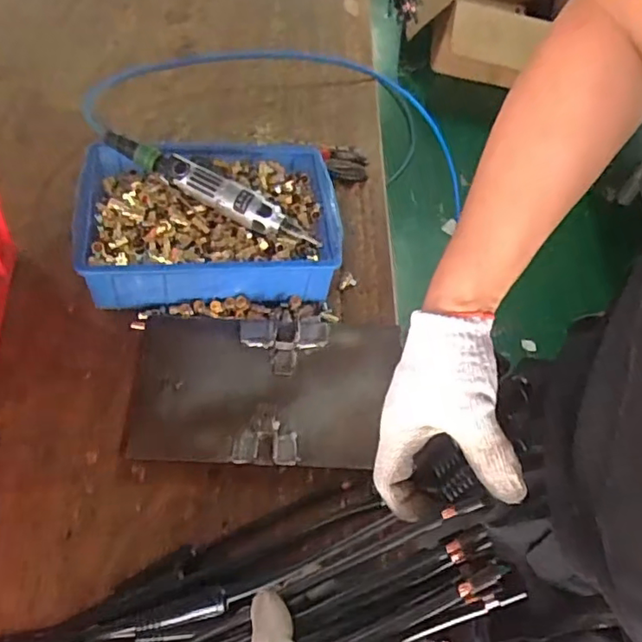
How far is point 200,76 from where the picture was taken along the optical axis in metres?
0.928

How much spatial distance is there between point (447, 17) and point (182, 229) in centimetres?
205.6

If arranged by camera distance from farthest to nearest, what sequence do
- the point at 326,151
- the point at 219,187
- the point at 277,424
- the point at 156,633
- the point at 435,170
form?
the point at 435,170 → the point at 326,151 → the point at 219,187 → the point at 277,424 → the point at 156,633

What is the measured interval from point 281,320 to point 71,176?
39.8cm

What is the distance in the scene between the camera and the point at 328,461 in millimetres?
605

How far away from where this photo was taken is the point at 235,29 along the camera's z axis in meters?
1.059

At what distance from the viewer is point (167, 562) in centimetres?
52.5

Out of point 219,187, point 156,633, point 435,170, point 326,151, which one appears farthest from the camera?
point 435,170

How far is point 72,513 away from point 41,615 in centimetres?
8.7

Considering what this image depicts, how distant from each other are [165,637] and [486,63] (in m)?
2.197

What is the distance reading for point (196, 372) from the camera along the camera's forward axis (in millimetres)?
640

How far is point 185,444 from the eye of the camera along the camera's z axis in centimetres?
59.7

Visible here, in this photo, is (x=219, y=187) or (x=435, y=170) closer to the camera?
(x=219, y=187)

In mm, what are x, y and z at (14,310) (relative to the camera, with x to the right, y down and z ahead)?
(-370, -13, 706)

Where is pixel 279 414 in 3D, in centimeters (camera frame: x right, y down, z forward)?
(-4.4, 9.9, 62.4)

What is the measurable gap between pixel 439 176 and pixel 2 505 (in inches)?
67.01

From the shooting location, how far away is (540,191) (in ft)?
1.323

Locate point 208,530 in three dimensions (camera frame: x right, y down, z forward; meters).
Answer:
(-0.109, 0.204, 0.567)

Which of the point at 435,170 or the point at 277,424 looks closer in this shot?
the point at 277,424

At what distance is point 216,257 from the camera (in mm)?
669

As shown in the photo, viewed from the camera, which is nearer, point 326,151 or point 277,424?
point 277,424

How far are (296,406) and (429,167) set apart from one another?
5.064 feet

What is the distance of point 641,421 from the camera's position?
315mm
